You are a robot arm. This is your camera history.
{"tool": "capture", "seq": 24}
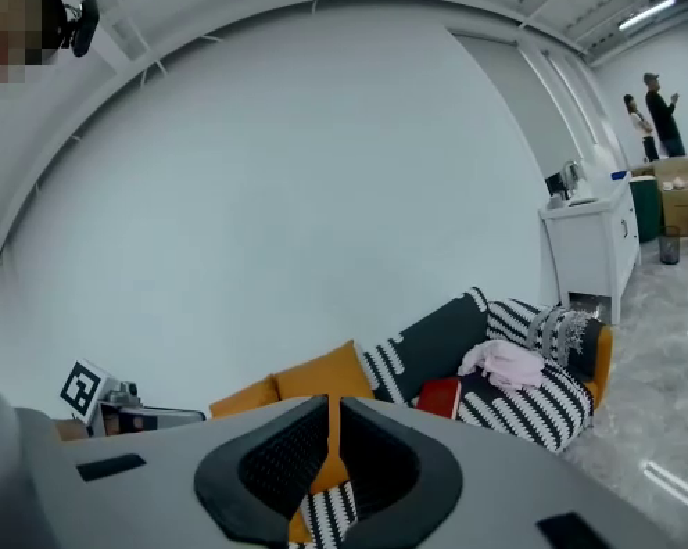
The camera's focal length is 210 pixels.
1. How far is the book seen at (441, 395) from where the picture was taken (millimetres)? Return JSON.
{"answer_mm": 734}
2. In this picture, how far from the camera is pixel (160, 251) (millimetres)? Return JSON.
{"answer_mm": 802}
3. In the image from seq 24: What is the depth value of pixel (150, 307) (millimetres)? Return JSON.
{"answer_mm": 792}
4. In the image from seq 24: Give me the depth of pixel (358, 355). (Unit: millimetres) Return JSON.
{"answer_mm": 930}
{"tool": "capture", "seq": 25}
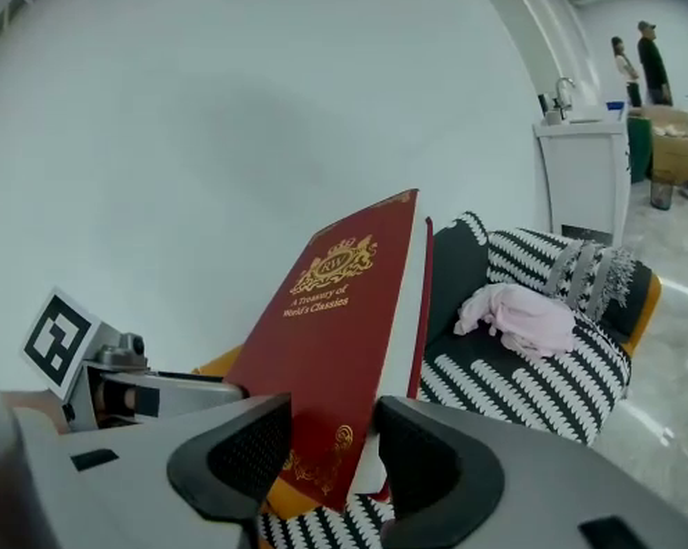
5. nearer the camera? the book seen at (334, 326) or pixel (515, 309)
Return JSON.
{"answer": "book seen at (334, 326)"}
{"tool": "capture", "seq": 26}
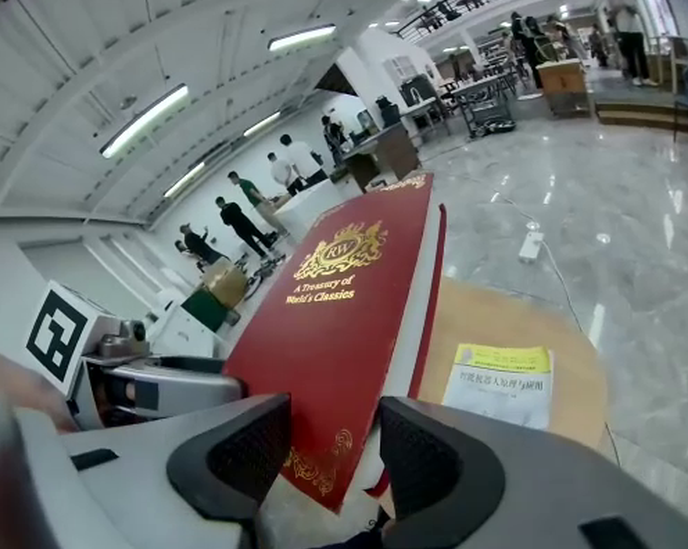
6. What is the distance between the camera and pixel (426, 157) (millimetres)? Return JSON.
{"answer_mm": 2951}
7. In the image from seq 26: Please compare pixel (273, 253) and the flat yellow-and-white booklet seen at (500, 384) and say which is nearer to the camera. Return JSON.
{"answer": "flat yellow-and-white booklet seen at (500, 384)"}
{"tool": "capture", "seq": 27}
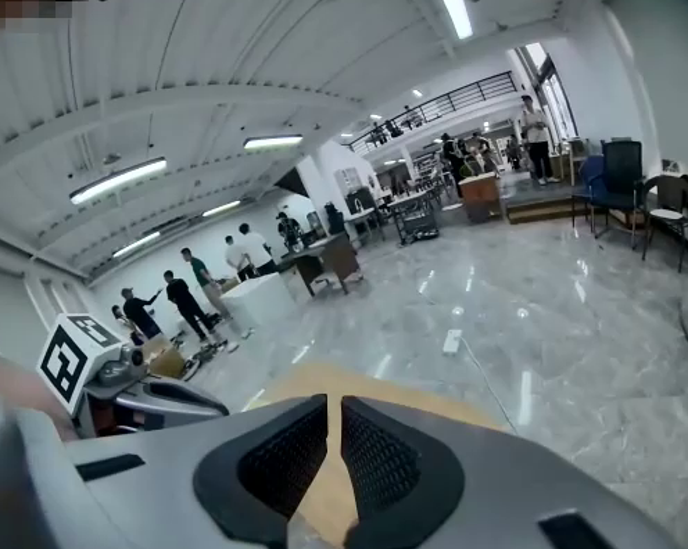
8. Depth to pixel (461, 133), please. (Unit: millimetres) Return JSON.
{"answer_mm": 5630}
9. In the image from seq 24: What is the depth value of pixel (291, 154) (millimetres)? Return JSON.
{"answer_mm": 893}
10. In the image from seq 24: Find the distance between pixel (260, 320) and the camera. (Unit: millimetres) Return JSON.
{"answer_mm": 872}
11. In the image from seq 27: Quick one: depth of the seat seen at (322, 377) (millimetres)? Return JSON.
{"answer_mm": 827}
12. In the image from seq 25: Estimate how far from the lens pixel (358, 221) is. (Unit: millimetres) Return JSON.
{"answer_mm": 215}
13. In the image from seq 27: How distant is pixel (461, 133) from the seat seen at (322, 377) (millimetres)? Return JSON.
{"answer_mm": 7867}
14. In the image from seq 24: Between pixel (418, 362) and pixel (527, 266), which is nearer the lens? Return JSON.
{"answer": "pixel (418, 362)"}
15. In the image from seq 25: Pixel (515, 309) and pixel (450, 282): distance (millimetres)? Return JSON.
{"answer_mm": 230}
